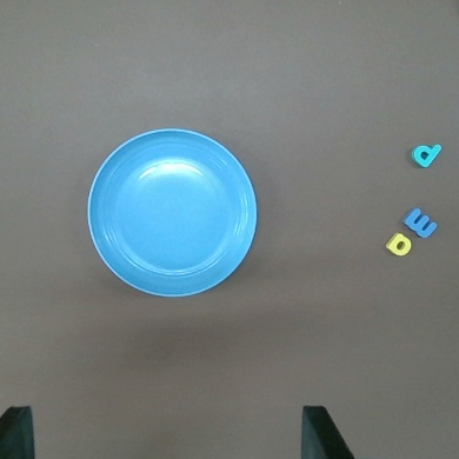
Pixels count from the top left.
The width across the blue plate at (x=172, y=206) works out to 19.7 cm.
